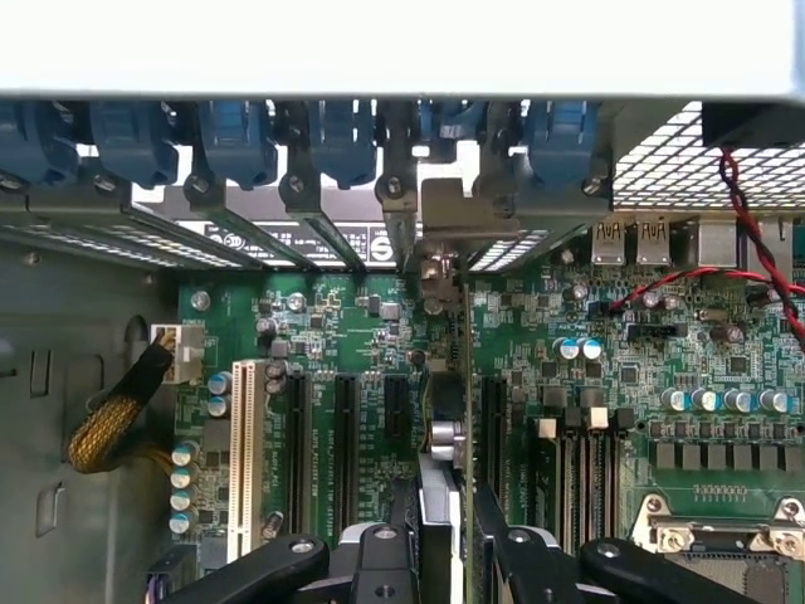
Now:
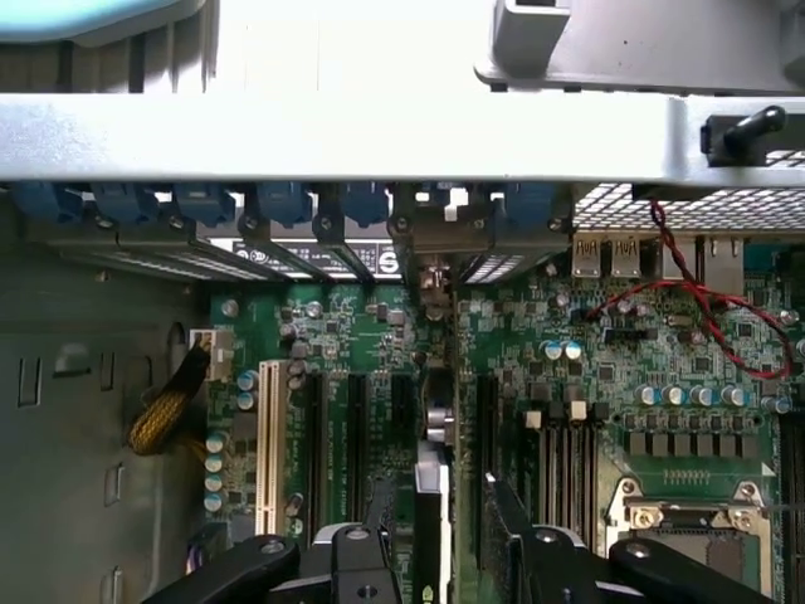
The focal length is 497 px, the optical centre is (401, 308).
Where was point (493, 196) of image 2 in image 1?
[512, 151]
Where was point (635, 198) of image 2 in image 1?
[709, 143]
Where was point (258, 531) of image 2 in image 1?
[230, 555]
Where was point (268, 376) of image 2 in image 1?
[243, 378]
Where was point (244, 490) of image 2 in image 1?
[217, 508]
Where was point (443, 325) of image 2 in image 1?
[447, 321]
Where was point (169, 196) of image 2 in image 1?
[92, 149]
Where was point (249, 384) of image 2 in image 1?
[222, 387]
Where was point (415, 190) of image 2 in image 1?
[412, 143]
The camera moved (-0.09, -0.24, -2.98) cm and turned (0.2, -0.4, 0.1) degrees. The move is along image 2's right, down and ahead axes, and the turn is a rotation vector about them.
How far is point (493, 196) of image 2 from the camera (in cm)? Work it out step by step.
In image 1: (512, 151)
Lens distortion: small
With the camera's turn undone = (512, 151) rotated by (-0.2, 0.4, -0.1) degrees = (515, 152)
Shift in y = 152 − 196 = -44 px
Pixels from centre = 152 − 308 = -156 px
Depth = (focal length × move down − pixels from centre × move ahead) ÷ shift = (497 × (-0.24) − (-156) × (-2.98)) ÷ (-44) = (-119.28 − 464.88) ÷ (-44) = -584.16 ÷ (-44) = 13.3 cm
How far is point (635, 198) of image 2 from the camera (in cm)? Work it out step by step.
In image 1: (709, 143)
Lens distortion: small
With the camera's turn undone = (709, 143) rotated by (-0.2, 0.4, -0.1) degrees = (713, 144)
Shift in x = 713 − 635 = 78 px
Pixels from centre = 713 − 401 = 312 px
Depth = (focal length × move right − pixels from centre × move ahead) ÷ shift = (497 × (-0.09) − 312 × (-2.98)) ÷ 78 = (-44.73 − (-929.76)) ÷ 78 = 885.03 ÷ 78 = 11.3 cm
